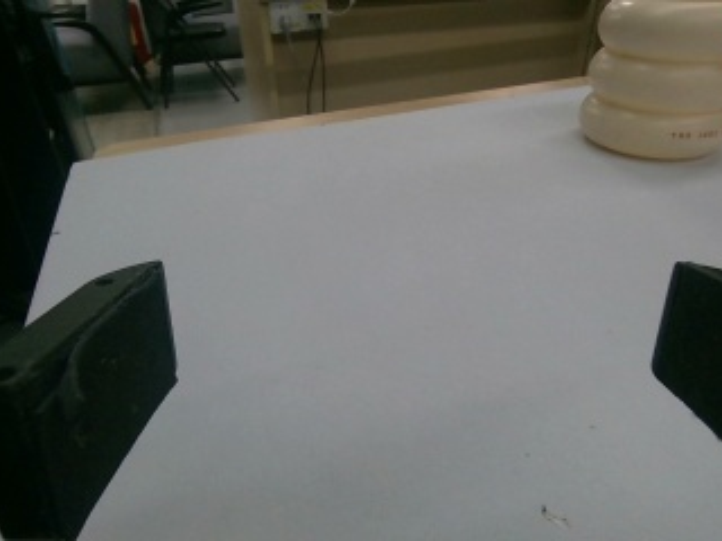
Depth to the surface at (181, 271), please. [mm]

About 247mm.

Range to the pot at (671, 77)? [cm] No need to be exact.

About 31cm.

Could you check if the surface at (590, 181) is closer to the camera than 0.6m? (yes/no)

Yes.

